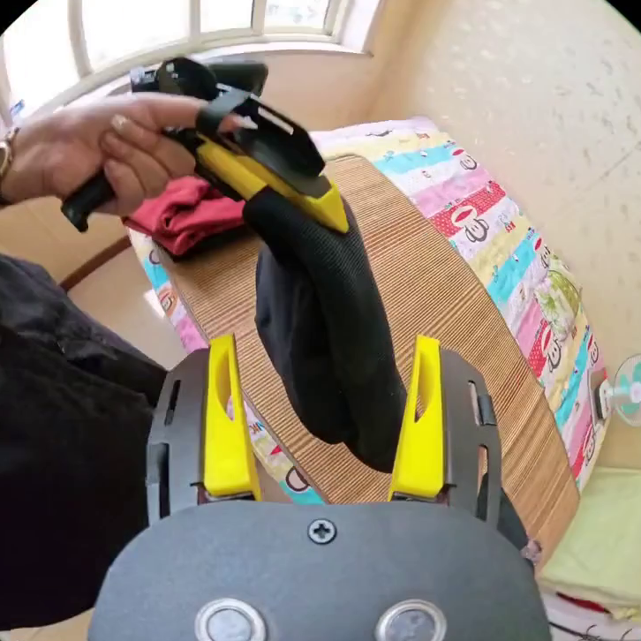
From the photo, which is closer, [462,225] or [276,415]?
[276,415]

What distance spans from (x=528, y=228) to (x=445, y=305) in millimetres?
905

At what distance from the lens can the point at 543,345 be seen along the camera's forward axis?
75.1 cm

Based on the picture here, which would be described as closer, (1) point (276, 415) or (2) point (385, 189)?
(1) point (276, 415)

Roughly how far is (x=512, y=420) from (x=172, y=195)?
117.0 centimetres

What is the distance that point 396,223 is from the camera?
77.1 centimetres

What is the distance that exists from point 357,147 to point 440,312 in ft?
2.507

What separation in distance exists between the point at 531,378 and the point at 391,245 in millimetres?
695

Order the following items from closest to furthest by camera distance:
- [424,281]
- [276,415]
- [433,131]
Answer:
[276,415], [424,281], [433,131]

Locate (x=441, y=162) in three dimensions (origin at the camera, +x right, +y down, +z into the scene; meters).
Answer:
(0.588, -0.794, 1.003)

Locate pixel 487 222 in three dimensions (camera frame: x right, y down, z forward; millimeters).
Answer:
(737, -447, 906)

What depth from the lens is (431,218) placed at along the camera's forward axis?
2.696 feet

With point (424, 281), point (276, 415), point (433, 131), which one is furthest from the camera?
point (433, 131)

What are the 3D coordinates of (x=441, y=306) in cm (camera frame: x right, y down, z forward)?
(36.3, -4.6, 69.2)

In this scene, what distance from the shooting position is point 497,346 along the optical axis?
69.1cm

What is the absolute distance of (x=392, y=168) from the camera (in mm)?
887

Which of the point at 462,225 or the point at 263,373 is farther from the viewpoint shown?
the point at 462,225

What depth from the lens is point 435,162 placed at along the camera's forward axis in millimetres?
989

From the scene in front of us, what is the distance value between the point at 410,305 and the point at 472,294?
0.880ft

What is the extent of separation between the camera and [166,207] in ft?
1.615

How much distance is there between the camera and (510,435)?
0.592 meters

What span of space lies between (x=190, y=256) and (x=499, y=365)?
977 mm

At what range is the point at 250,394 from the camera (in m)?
0.510
